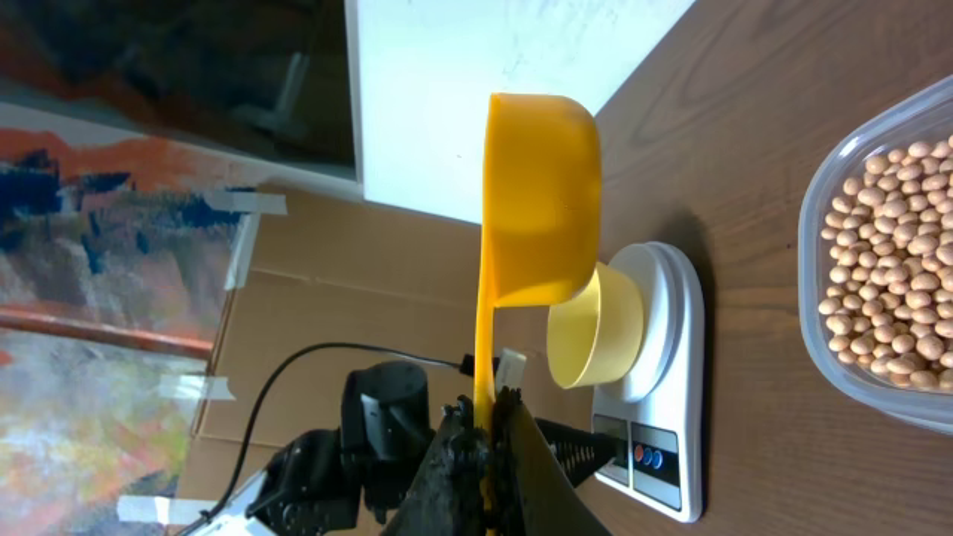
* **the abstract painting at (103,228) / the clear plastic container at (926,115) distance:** 137.2 centimeters
